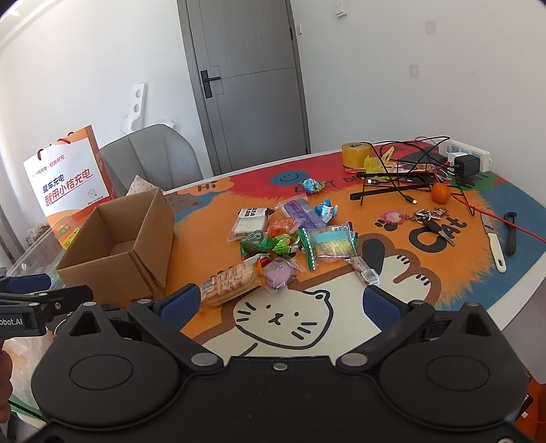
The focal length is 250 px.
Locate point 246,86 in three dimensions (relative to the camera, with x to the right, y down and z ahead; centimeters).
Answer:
(-26.9, -109.5, 180.1)

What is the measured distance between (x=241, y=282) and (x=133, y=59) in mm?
2061

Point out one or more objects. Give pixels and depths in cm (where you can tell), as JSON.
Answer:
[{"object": "purple round cake", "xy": [278, 273], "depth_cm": 32.1}, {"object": "grey chair", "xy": [154, 160], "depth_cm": 101.0}, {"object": "empty open cardboard box", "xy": [123, 249]}, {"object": "teal-labelled pack", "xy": [333, 242], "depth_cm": 34.6}, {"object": "long cracker pack", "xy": [232, 281], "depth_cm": 30.4}, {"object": "cartoon-cat table mat", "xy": [283, 317], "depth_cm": 29.2}]

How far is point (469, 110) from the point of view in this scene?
556mm

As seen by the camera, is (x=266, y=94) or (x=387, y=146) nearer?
(x=387, y=146)

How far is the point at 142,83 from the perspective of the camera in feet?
5.034

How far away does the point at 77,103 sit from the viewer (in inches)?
55.40

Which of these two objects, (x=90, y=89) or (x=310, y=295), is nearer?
(x=310, y=295)

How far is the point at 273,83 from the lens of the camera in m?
1.840

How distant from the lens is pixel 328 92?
1.494 meters

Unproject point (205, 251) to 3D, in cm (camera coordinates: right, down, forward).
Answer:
(-12.7, 4.6, 42.2)

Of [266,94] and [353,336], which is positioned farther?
[266,94]

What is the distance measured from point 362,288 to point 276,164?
493 millimetres

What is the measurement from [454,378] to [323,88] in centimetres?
180.3

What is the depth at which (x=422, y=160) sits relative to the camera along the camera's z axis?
620 millimetres

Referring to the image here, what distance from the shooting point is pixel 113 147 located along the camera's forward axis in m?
0.894

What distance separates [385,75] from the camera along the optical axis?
0.895 meters

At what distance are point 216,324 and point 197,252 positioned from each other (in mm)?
165
